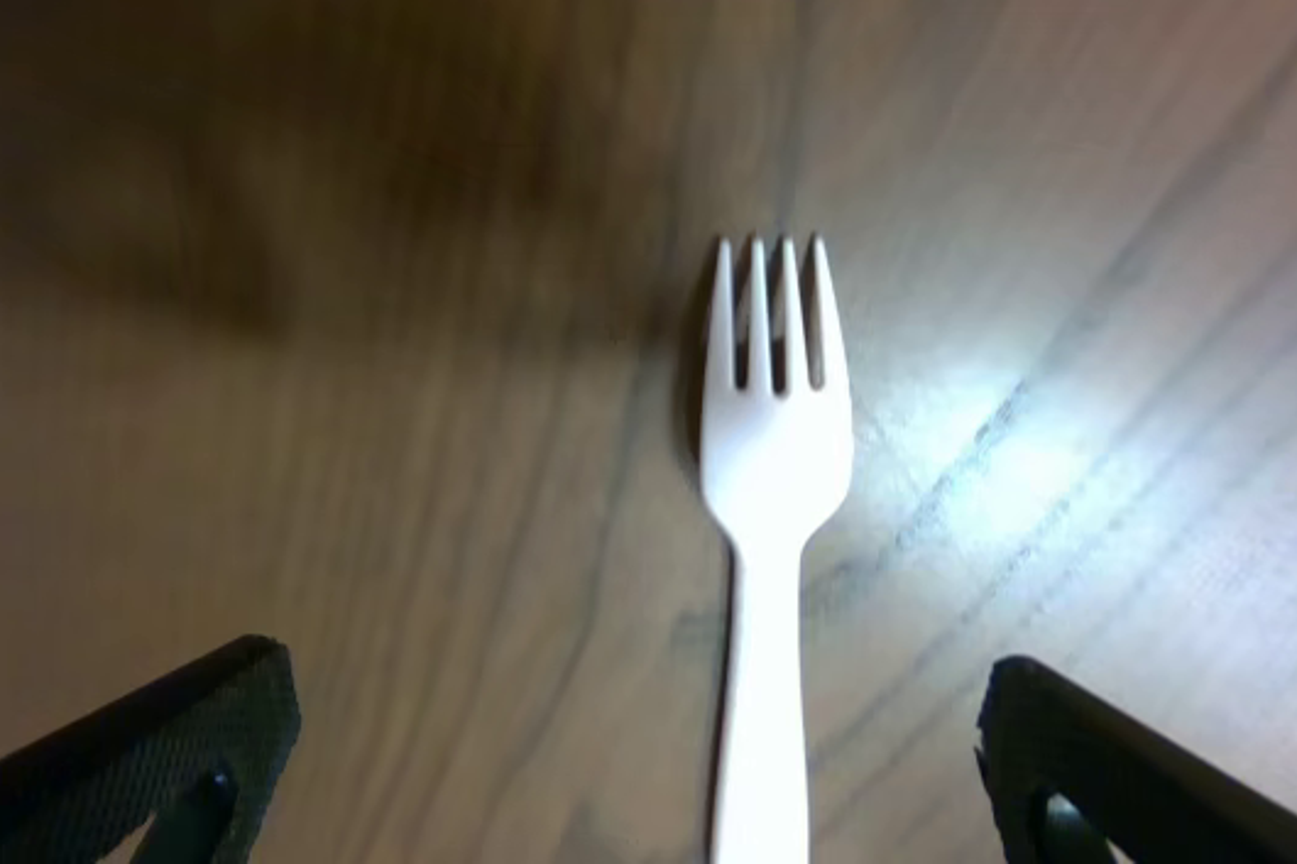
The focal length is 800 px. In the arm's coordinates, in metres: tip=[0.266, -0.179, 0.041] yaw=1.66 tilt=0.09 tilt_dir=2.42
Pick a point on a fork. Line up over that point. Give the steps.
Fork: at (776, 446)
Spot straight below the gripper: (613, 502)
Offset right in the picture ≈ 0.027 m
Offset up in the picture ≈ 0.015 m
Picture right, in the arm's axes = (cos(yaw), sin(yaw)) = (cos(1.66), sin(1.66)) = (-0.089, 0.996)
Picture up, in the arm's axes = (-sin(yaw), cos(yaw)) = (-0.996, -0.089)
Move = offset right × picture right + offset up × picture up = 0.027 × (-0.089, 0.996) + 0.015 × (-0.996, -0.089) = (-0.017, 0.026) m
New position = tip + move = (0.266, -0.179) + (-0.017, 0.026) = (0.249, -0.153) m
Length of the move = √((-0.017)² + 0.026²) = 0.031 m
Lined up to begin with (within 0.02 m)? 0.031 ≥ 0.02, so no
